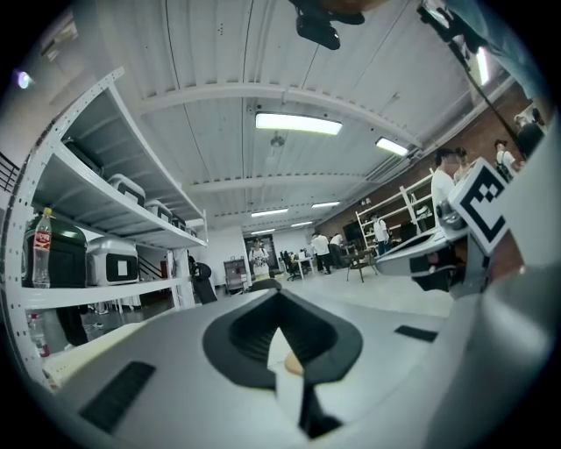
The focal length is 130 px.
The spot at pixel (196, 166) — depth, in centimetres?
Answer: 206.8
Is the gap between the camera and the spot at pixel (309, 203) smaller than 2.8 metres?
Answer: No.
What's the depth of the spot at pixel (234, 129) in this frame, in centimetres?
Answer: 161.6
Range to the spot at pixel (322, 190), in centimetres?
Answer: 419.5
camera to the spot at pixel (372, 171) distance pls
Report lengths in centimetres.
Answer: 339.0
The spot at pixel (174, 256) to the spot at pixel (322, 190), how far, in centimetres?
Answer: 422.1
